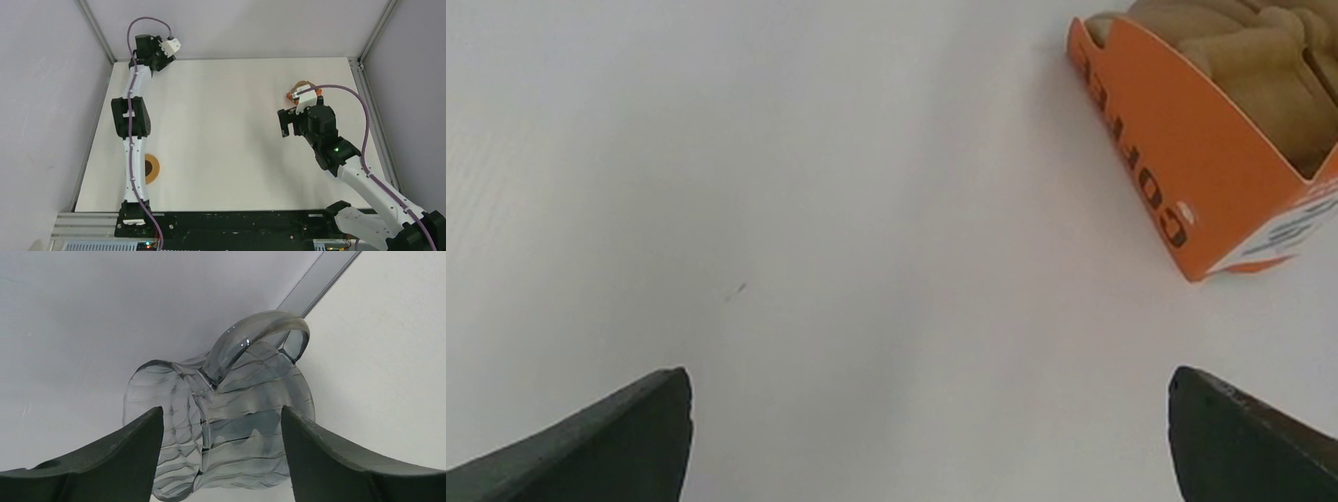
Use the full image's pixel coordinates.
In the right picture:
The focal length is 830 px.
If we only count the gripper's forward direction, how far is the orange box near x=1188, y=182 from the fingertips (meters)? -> 0.145 m.
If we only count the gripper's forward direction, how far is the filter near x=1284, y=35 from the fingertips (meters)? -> 0.156 m.
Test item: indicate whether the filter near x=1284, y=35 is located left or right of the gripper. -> Right.
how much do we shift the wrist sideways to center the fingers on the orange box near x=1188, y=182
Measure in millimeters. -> Right by 97 mm.
